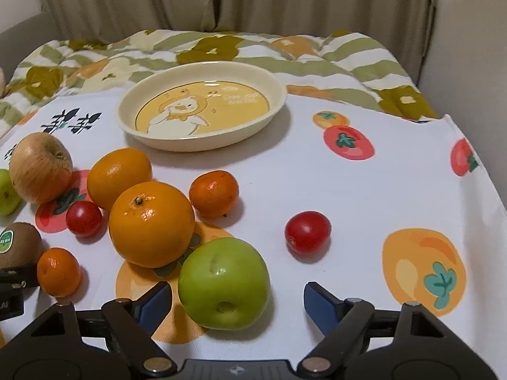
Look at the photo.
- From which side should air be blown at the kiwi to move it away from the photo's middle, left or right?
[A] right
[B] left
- A
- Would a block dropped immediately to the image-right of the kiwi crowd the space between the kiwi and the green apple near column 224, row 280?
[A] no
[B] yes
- B
